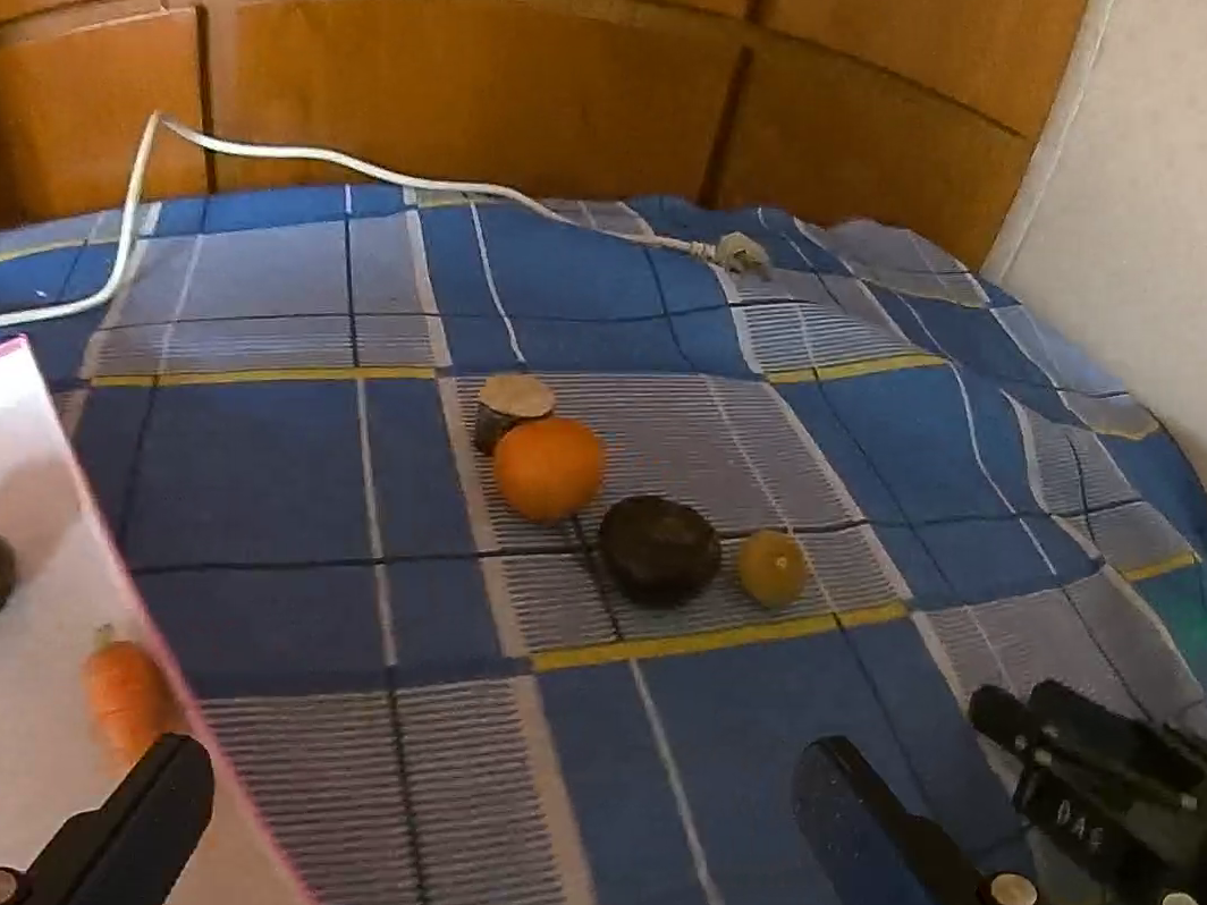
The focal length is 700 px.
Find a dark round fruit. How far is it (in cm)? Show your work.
Position in the image: (661, 554)
Edges: (659, 497), (659, 605)
Size in pixels = 605 − 497 = 108 px
Real size ≈ 4.0 cm
Depth = focal length × real size / size in pixels = 700 × 4.0 / 108 = 25.9 cm
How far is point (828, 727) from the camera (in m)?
0.218
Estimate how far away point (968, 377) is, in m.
0.348
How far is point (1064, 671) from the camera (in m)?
0.247
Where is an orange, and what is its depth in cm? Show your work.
Position in the image: (548, 462)
Edges: (497, 481), (603, 458)
Size in pixels = √((603 − 497)² + (481 − 458)²) = 108 px
Real size ≈ 4.0 cm
Depth = focal length × real size / size in pixels = 700 × 4.0 / 108 = 25.9 cm
